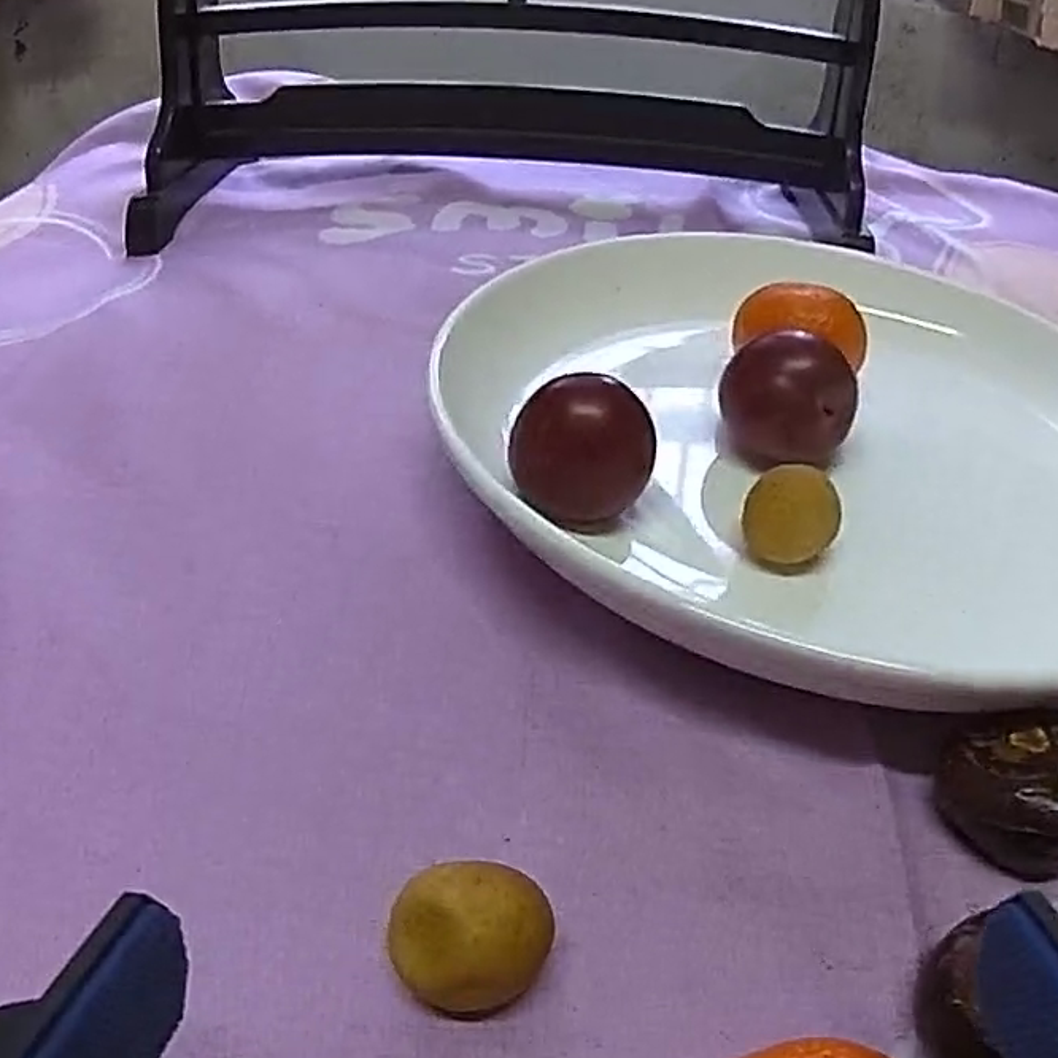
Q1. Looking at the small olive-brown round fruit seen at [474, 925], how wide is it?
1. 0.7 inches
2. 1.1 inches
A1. 2

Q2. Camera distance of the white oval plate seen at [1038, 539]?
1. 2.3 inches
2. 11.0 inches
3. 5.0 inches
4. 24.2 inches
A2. 2

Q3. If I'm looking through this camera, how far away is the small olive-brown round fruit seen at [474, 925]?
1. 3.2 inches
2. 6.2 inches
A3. 2

